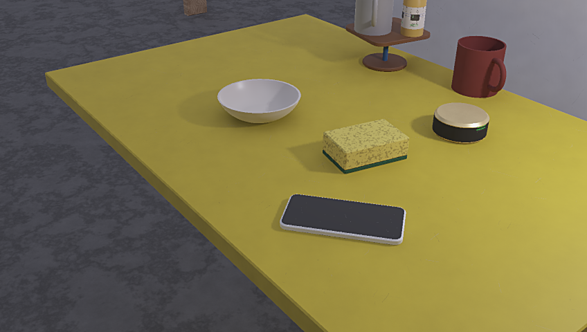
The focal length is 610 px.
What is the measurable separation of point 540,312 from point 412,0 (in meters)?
0.68

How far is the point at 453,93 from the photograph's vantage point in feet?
3.64

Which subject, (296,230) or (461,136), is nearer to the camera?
(296,230)

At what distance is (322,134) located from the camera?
0.97 metres

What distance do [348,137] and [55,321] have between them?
3.912ft

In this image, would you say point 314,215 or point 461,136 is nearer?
point 314,215

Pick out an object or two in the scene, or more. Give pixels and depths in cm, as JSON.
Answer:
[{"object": "mug", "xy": [479, 66], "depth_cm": 106.5}, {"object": "sponge", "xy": [365, 146], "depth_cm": 86.2}, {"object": "bowl", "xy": [259, 99], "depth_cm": 106.4}, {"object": "phone", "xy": [344, 219], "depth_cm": 75.7}]

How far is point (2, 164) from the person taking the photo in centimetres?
242.7

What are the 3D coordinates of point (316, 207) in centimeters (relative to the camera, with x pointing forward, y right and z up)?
(77.9, 3.0, -5.4)

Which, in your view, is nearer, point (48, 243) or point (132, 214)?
point (48, 243)

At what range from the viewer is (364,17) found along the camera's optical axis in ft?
3.79

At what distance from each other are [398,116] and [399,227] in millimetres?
328

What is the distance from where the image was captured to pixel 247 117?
965mm

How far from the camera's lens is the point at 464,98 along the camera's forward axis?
3.582 ft

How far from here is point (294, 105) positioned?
98.6 centimetres

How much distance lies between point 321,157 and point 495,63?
0.38m

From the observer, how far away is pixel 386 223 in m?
0.75

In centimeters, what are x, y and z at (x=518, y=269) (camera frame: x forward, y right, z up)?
(69.0, 25.5, -11.7)
